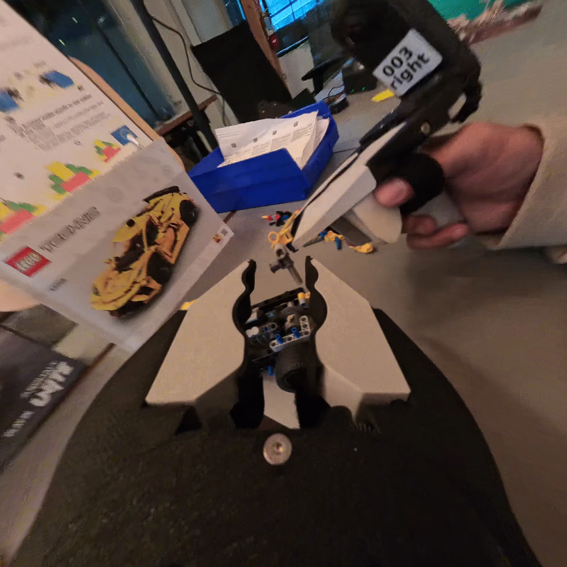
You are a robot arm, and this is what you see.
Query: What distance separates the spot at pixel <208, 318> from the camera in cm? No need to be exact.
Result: 9 cm
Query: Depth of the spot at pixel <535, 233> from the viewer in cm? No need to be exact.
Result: 18 cm
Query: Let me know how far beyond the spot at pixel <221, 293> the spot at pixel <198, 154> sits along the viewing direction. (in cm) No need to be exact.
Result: 219 cm
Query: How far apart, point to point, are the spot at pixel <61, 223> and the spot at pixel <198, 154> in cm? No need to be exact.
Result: 240 cm
